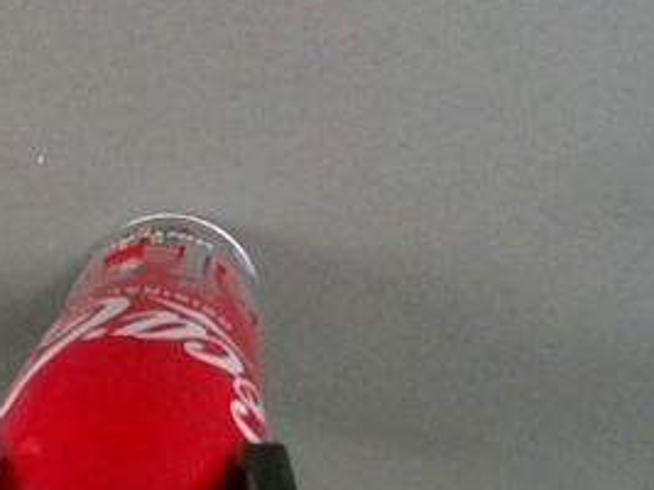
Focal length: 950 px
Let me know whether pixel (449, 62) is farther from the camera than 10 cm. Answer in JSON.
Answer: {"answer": true}
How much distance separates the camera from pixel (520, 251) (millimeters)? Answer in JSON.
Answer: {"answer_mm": 286}
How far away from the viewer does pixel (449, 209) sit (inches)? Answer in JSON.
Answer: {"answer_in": 11.0}
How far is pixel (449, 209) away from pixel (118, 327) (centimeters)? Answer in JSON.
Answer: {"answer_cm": 13.8}
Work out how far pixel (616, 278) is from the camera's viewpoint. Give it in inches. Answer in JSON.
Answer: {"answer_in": 11.5}
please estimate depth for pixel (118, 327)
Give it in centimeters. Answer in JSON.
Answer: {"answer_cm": 16.3}
